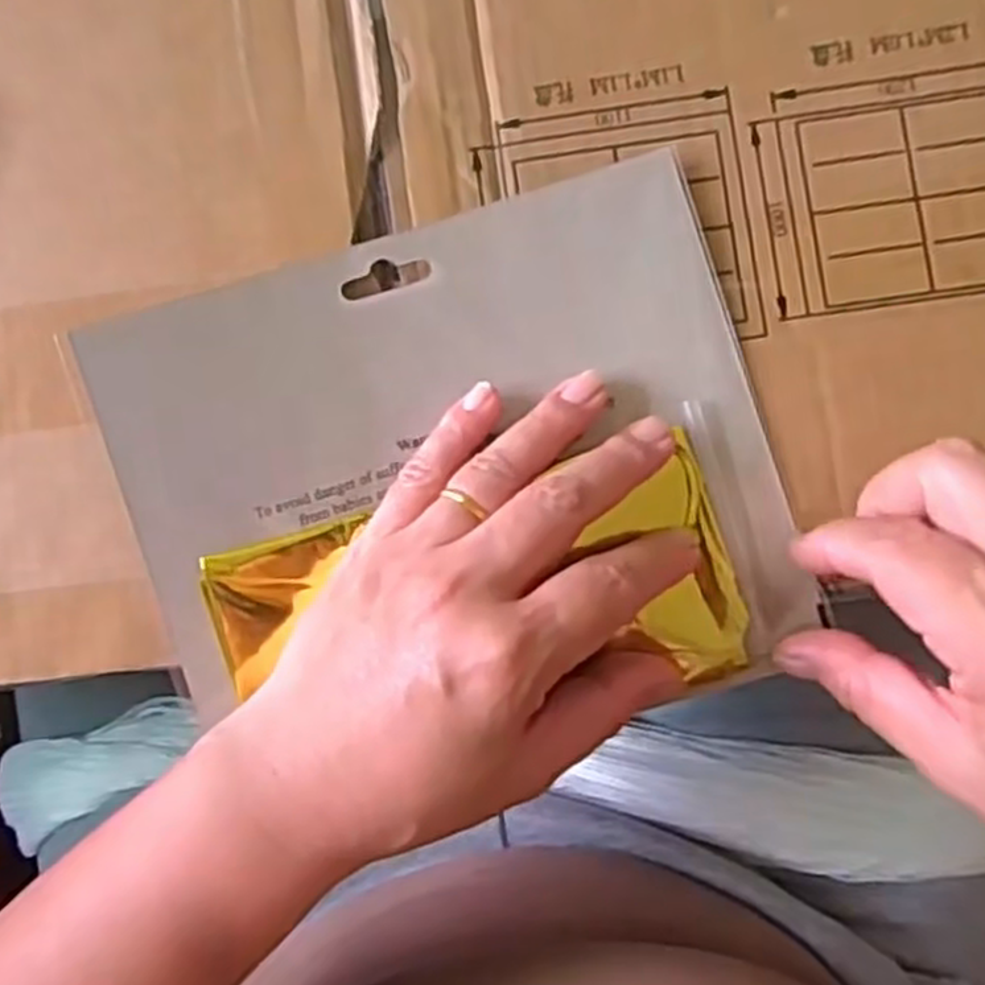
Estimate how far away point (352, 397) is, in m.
0.293
